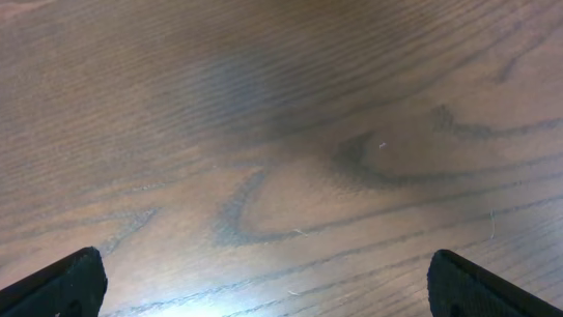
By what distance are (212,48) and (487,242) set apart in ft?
0.770

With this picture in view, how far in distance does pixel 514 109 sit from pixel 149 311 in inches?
11.37

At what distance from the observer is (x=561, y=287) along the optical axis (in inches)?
9.10

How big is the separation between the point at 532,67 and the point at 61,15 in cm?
35.2

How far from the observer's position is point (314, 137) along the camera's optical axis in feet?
0.783

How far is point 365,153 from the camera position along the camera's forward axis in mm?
239

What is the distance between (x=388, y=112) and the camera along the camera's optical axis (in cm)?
24.3

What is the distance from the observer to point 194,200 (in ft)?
0.756

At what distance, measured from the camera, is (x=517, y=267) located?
0.232m

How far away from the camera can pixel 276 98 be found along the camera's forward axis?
9.50 inches

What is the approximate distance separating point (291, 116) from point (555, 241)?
0.195 m

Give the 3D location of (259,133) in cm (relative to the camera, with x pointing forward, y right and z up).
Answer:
(23.8, -1.6, 1.8)

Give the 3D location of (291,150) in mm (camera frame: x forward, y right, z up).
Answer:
(237, 7, 6)

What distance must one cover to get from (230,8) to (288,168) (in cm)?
12.8

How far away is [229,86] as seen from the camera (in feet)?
0.792

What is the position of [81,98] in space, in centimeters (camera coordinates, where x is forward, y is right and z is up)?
(23.7, -14.7, 4.4)

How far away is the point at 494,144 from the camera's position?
242 millimetres

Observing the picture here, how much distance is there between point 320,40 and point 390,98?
2.59 inches
